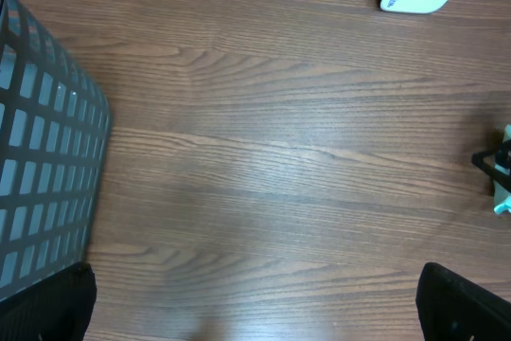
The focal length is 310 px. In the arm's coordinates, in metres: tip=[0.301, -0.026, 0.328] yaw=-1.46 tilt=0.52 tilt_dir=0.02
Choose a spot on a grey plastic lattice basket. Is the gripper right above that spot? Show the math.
Grey plastic lattice basket: pixel (29, 118)
Where the gripper would land: (236, 210)
Gap right in the picture ≈ -0.159 m
Gap up in the picture ≈ 0.079 m
Picture right, in the arm's axes = (cos(yaw), sin(yaw)) = (cos(-1.46), sin(-1.46)) = (0.111, -0.994)
Picture up, in the arm's axes = (-sin(yaw), cos(yaw)) = (0.994, 0.111)
Move = gap right · picture right + gap up · picture up = -0.159 · (0.111, -0.994) + 0.079 · (0.994, 0.111) = (0.061, 0.167) m
Target = tip + move = (0.301, -0.026) + (0.061, 0.167) = (0.362, 0.141) m
Distance to move = √(0.061² + 0.167²) = 0.178 m
Lined up (within 0.02 m)? 0.178 ≥ 0.02, so no
